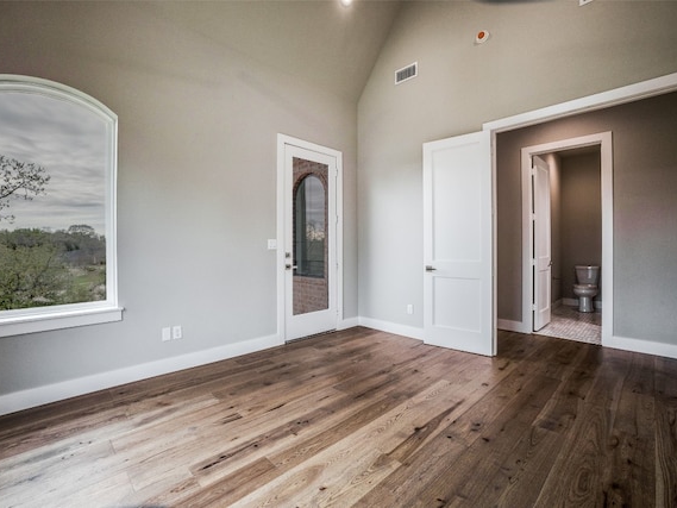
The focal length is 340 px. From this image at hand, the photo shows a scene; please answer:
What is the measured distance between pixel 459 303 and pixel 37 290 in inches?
155

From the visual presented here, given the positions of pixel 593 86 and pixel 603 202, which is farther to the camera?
pixel 603 202

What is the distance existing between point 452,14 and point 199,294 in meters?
4.15

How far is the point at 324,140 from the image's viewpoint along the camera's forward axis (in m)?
4.53

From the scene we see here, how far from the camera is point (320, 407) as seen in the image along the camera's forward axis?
8.34ft

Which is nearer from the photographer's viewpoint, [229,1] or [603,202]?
[229,1]

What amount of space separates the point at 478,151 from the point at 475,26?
1.38 metres

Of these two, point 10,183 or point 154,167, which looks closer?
point 10,183

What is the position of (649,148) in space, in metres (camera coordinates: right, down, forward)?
(3.35, -1.14, 3.82)

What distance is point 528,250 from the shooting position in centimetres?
458

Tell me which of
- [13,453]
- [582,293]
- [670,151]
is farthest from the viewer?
[582,293]

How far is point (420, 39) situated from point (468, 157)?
167 cm

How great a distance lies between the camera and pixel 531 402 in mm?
2621

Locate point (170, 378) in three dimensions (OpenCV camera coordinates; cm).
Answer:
(-151, 112, 303)

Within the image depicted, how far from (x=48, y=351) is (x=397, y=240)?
374 centimetres

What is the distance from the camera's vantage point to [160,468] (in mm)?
1842

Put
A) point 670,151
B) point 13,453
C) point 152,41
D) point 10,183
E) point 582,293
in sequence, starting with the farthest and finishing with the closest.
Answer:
1. point 582,293
2. point 670,151
3. point 152,41
4. point 10,183
5. point 13,453

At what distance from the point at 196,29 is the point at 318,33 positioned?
1389 mm

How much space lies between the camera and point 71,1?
2551mm

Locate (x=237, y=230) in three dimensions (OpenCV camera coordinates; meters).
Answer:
(-1.09, -0.25, 3.65)

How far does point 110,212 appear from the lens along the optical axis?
2.90 metres

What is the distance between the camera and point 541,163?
4882 mm

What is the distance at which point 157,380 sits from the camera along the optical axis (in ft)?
9.84
